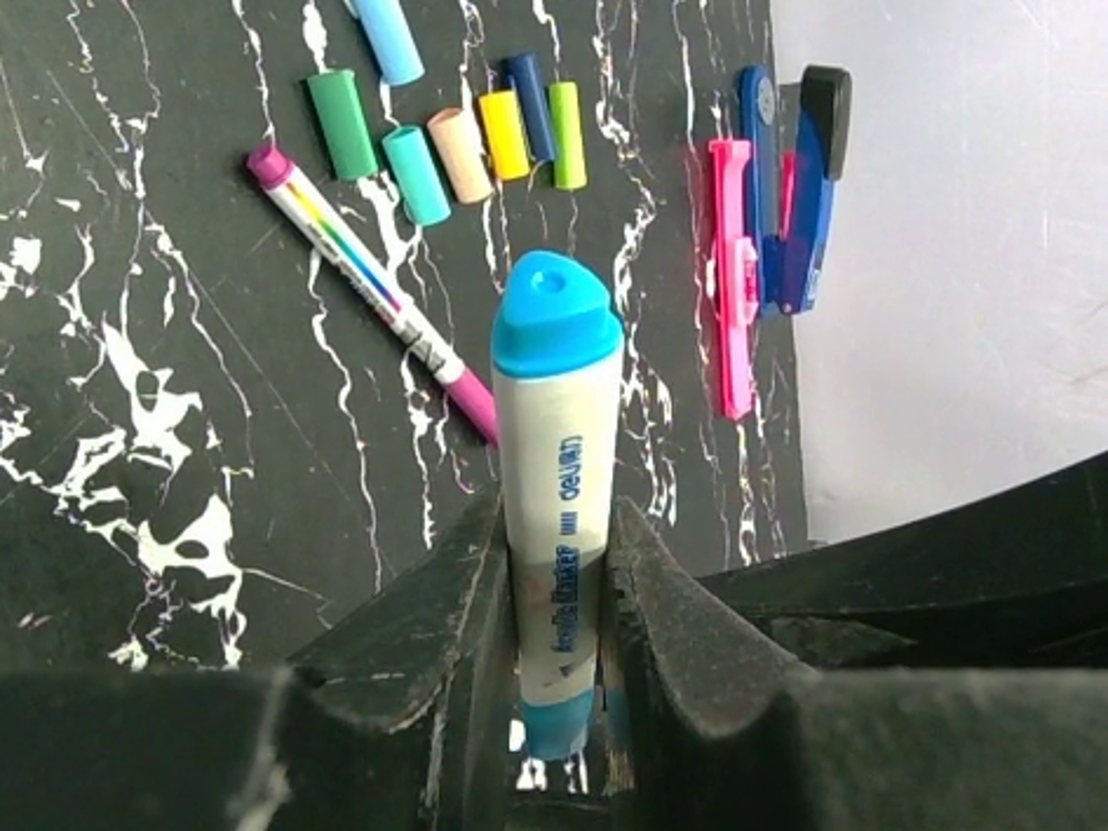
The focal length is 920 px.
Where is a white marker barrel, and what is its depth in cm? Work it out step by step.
Position in the image: (557, 473)
Edge pixels: (505, 505), (611, 505)
Apparent size = 611 − 505 = 106 px
True size ≈ 1.3 cm
Depth = focal length × true size / apparent size = 920 × 1.3 / 106 = 11.3 cm
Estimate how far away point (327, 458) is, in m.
0.273
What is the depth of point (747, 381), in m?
0.553
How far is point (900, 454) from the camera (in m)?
0.676
